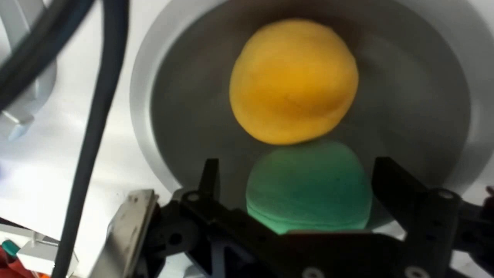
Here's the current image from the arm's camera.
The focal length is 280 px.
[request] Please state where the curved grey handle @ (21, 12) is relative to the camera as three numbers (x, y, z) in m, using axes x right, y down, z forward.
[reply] (-0.095, -0.054, 0.120)
